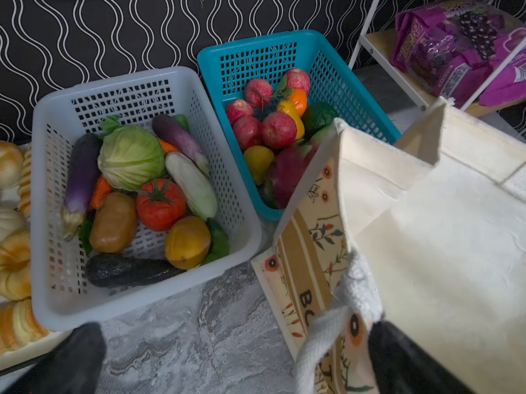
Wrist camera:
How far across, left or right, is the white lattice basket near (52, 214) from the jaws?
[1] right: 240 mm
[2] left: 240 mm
2
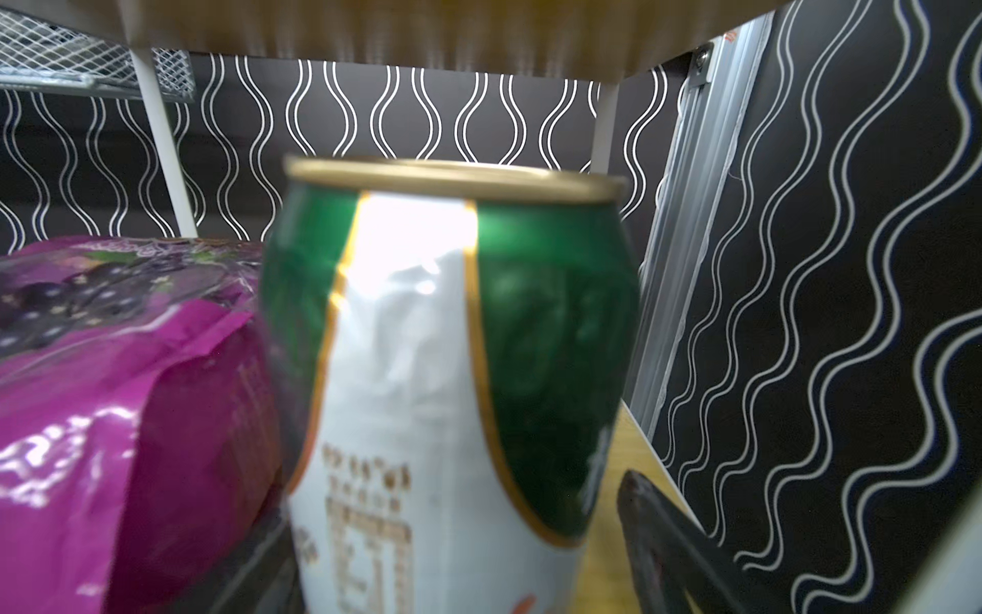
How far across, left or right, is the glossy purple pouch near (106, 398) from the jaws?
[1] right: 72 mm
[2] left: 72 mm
2
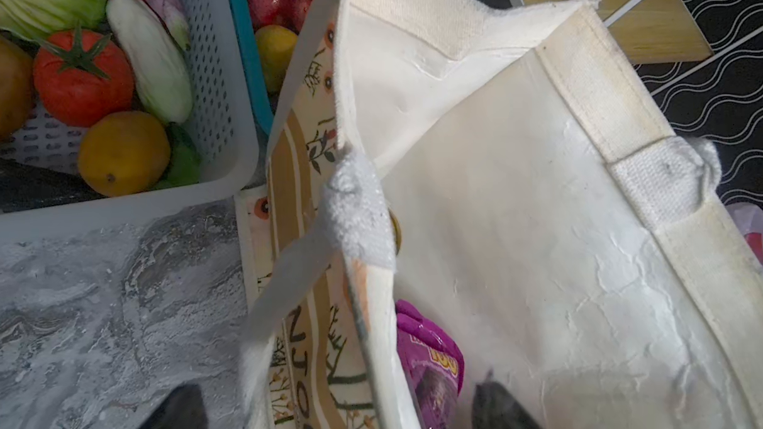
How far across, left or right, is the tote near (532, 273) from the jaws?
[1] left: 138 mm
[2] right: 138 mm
2
